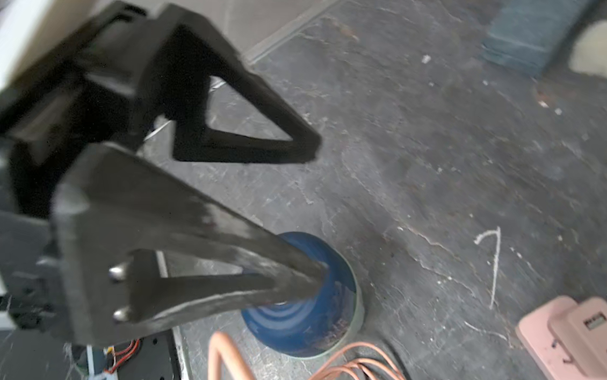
Question: Estimate how far from the lens the point at <305, 312> is. (in inches)
Answer: 9.3 inches

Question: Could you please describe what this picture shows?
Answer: A black two-fingered gripper extends from the left above a scuffed dark grey surface, with a rounded blue object beneath it, an orange-pink cable at the bottom, and a pink item at the lower right.

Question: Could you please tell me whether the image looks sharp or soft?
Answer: The image looks somewhat soft and grainy, with fine details a little smeared.

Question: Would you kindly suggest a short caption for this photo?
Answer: A black robotic gripper reaches over a rounded blue object on a dark grey surface.

